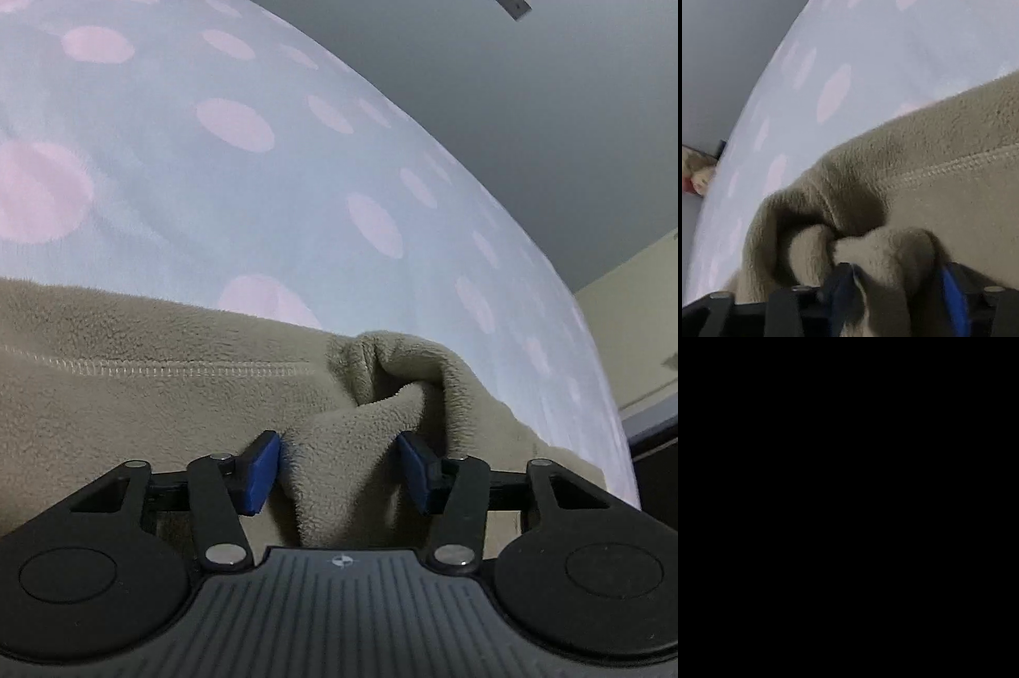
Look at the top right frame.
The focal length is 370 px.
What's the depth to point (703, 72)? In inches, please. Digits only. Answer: 65.5
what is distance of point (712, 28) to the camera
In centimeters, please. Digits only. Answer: 150.9
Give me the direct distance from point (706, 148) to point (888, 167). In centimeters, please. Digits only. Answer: 203.2
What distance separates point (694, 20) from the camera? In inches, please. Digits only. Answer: 57.9
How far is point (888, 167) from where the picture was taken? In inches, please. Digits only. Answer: 6.6
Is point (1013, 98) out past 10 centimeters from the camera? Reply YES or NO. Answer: YES.
